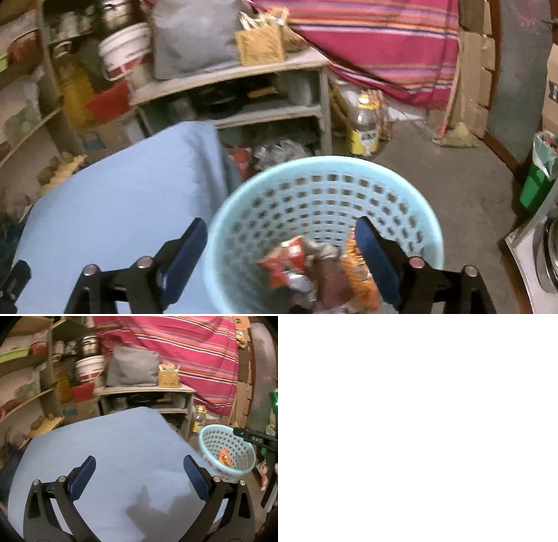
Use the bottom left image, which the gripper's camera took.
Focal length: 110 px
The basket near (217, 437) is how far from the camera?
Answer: 37.8cm.
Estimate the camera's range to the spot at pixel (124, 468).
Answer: 25.9cm.
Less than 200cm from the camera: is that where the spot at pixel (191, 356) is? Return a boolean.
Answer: True
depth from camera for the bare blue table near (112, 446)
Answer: 33.5cm.
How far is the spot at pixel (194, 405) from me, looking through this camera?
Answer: 122.2cm.
